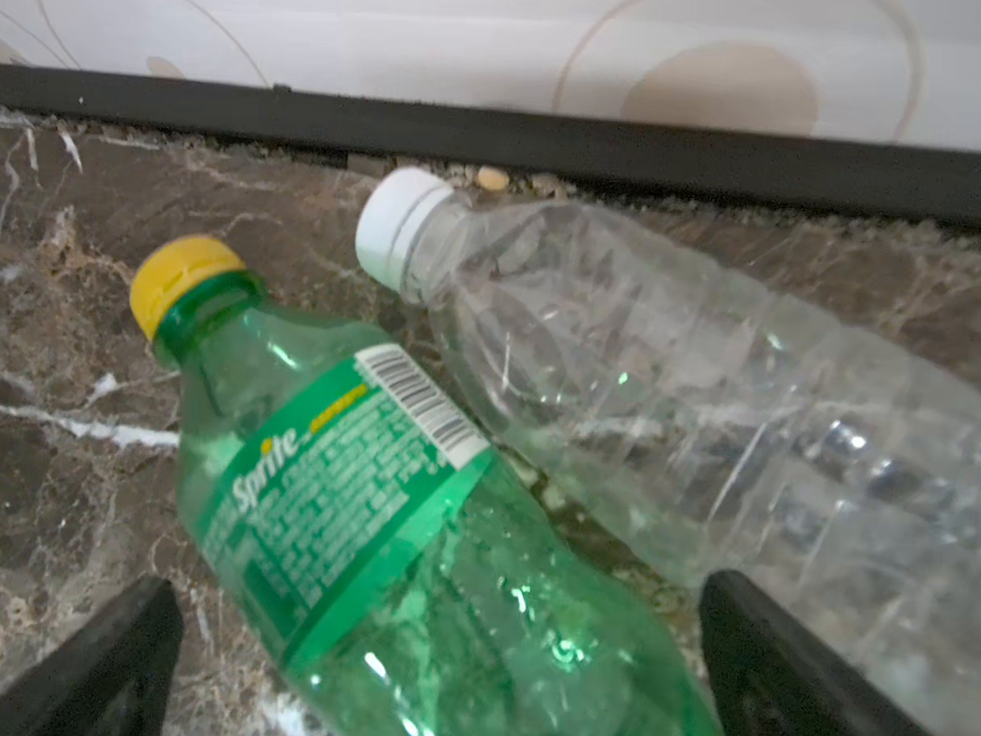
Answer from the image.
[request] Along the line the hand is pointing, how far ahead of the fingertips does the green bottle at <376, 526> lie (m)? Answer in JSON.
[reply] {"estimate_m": 0.006}
